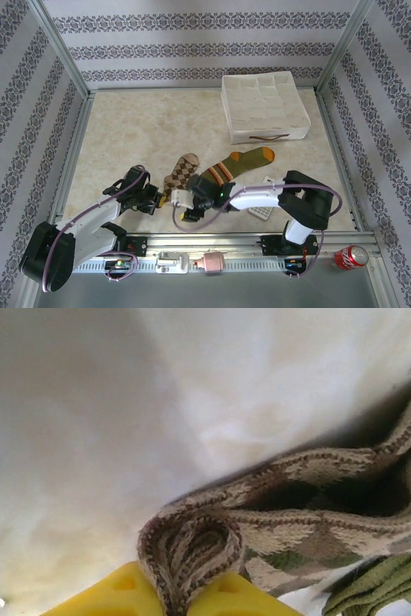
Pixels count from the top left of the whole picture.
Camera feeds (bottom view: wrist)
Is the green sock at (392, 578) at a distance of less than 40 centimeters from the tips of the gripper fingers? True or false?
True.
